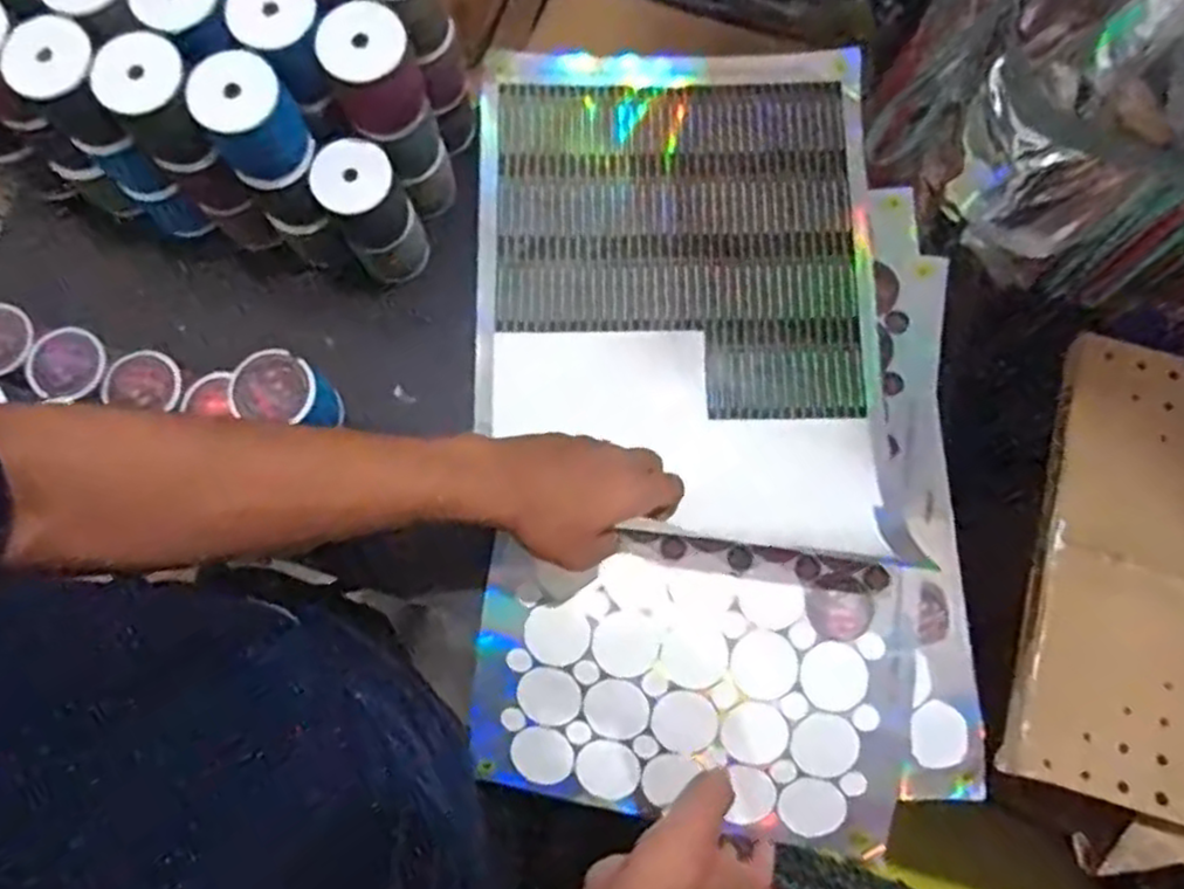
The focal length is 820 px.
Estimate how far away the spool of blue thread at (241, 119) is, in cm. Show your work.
Opposite edges: (207, 57), (296, 178)
True span ≈ 9.8 cm
Apparent span = √((296 − 207)² + (178 − 57)²) = 150 px
Depth = focal length × true span / apparent span = 820 × 9.8 / 150 = 53.6 cm
